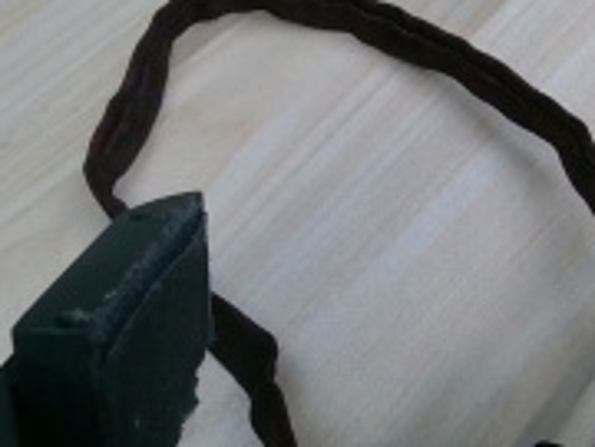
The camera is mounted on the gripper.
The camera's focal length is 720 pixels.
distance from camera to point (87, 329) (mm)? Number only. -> 68
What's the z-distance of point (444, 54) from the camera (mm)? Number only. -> 184
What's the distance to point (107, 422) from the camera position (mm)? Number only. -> 70
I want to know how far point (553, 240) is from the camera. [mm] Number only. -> 160
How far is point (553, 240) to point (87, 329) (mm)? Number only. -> 121
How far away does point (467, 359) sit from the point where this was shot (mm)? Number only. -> 152
